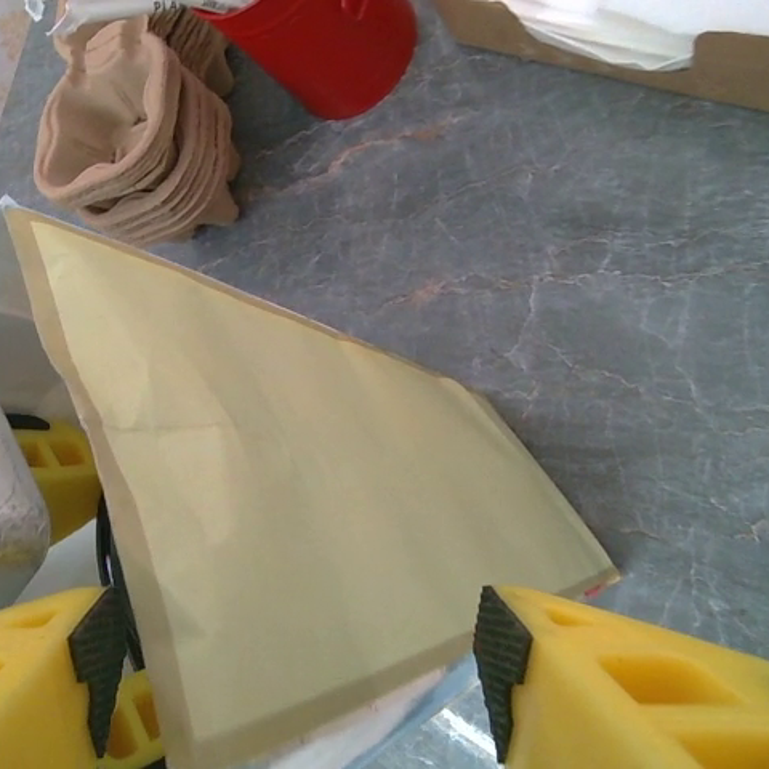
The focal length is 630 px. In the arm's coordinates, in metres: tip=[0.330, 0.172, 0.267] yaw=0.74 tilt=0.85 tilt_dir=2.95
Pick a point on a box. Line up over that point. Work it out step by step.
Box: pixel (747, 71)
Going straight down, the gripper lands at: (585, 541)
Gap right in the image ≈ 0.081 m
Gap up in the image ≈ 0.191 m
Image right, in the arm's axes = (cos(yaw), sin(yaw)) = (cos(0.74), sin(0.74)) = (0.738, 0.674)
Image up, in the arm's axes = (-sin(yaw), cos(yaw)) = (-0.674, 0.738)
Move = gap right * image right + gap up * image up = 0.081 * (0.738, 0.674) + 0.191 * (-0.674, 0.738) = (-0.069, 0.196) m
New position = tip + move = (0.330, 0.172) + (-0.069, 0.196) = (0.261, 0.368) m
Distance to move = sqrt((-0.069)^2 + 0.196^2) = 0.208 m
Lined up before the move (within 0.02 m)? 0.208 >= 0.02, so no
